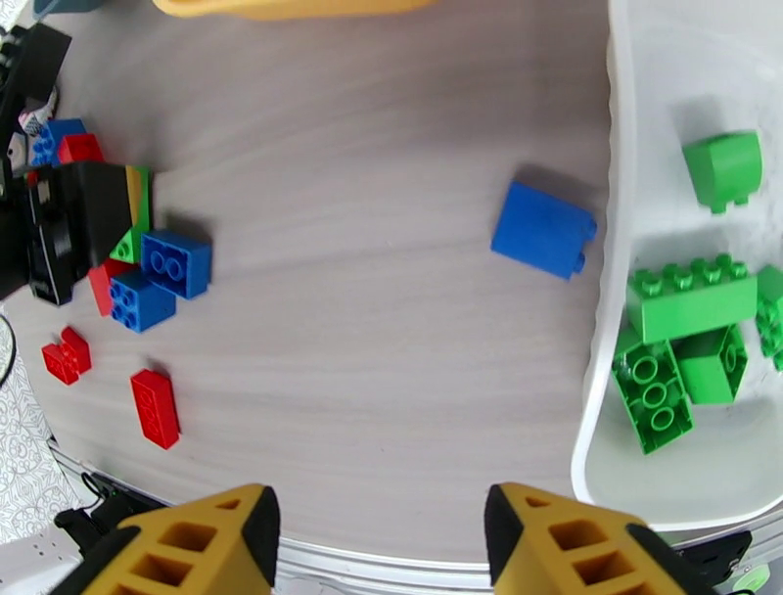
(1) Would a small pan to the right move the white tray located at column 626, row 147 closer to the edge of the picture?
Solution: No.
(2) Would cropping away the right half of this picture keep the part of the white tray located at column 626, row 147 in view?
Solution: No.
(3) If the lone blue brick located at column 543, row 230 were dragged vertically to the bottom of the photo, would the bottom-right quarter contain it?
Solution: Yes.
